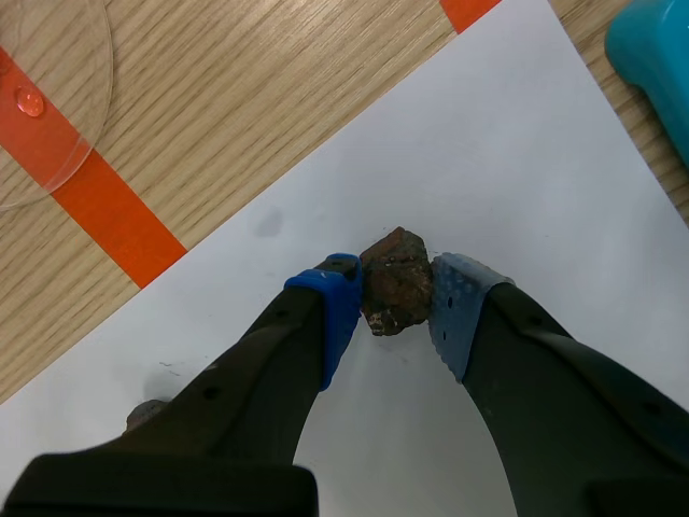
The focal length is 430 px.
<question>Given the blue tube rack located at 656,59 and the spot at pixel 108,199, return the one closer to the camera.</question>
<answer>the blue tube rack located at 656,59</answer>
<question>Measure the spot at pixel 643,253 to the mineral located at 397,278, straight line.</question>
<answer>7.1 cm</answer>
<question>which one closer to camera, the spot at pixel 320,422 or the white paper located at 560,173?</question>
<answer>the white paper located at 560,173</answer>
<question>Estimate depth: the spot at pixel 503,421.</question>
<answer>10.2 cm</answer>
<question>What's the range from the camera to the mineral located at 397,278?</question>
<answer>12.9 cm</answer>
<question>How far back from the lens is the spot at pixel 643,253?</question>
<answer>12.1 cm</answer>
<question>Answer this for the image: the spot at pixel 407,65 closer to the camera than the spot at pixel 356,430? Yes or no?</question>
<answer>yes</answer>
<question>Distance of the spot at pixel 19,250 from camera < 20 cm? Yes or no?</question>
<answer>yes</answer>
